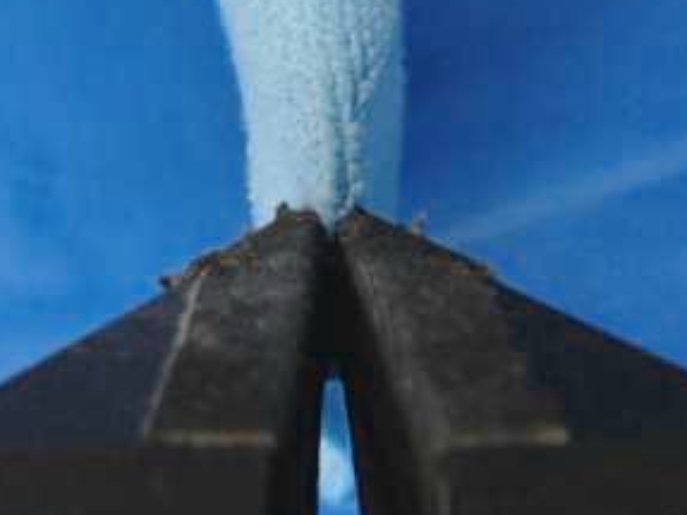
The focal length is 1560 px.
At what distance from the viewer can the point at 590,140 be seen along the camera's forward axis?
1.104ft

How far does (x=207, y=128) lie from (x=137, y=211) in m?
0.024

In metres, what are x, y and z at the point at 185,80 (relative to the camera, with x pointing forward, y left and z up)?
(0.339, 0.035, 0.039)

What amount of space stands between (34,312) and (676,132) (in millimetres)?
143

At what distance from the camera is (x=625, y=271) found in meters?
0.331

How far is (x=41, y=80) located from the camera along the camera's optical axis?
1.114 ft

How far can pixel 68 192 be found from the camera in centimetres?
33.4

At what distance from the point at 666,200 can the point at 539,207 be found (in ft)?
0.088

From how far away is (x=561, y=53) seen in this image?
34.0cm

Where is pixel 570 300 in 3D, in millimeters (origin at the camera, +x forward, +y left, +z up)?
(330, -48, -9)

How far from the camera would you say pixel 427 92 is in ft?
1.112

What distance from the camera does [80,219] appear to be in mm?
333

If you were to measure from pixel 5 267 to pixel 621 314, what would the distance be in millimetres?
131

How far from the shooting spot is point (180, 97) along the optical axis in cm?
33.8

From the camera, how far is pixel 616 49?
34.0cm

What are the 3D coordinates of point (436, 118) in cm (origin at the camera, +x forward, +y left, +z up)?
(33.8, -2.0, 3.0)
